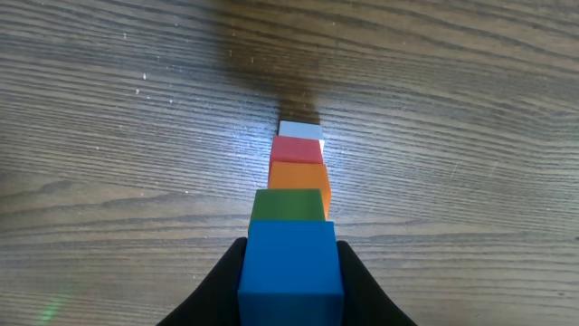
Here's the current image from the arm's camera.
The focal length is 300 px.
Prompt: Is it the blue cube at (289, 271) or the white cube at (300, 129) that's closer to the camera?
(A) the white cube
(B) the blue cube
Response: B

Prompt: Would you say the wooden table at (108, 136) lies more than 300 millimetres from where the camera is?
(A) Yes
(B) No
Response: B

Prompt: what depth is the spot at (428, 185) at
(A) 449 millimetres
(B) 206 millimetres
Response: B

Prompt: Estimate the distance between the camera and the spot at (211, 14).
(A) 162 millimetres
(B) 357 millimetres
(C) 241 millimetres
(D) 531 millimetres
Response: A

